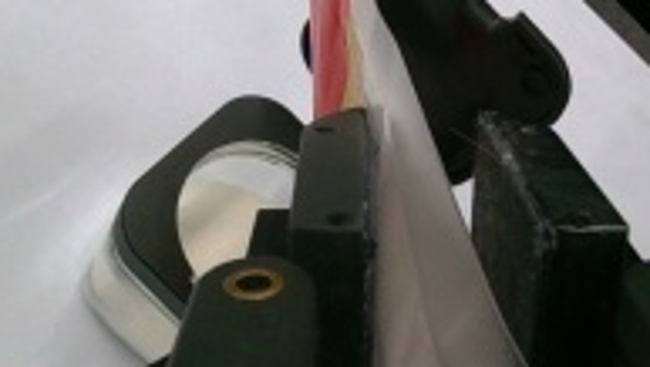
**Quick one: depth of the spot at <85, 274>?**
28.3cm from the camera.

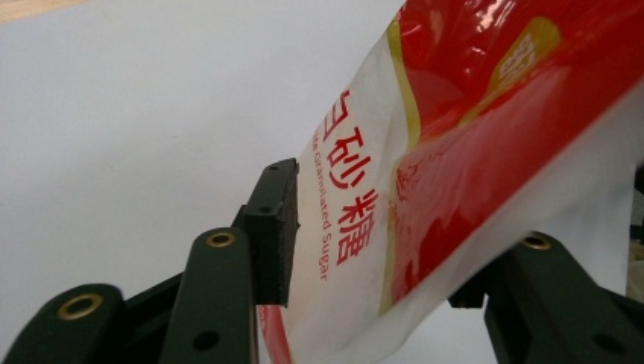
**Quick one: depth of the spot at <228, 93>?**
27.1cm from the camera.

